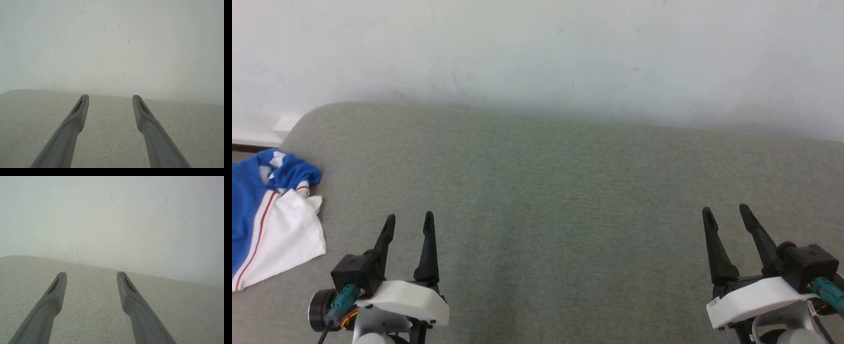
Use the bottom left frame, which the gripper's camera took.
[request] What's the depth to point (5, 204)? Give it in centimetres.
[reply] 47.3cm
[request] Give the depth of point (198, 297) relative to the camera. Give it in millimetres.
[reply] 404mm
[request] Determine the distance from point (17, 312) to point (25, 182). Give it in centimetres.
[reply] 47.3cm
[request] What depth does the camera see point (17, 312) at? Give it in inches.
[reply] 9.2in
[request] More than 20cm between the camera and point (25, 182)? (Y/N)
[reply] Y
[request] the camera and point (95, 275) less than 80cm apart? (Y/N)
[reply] Y
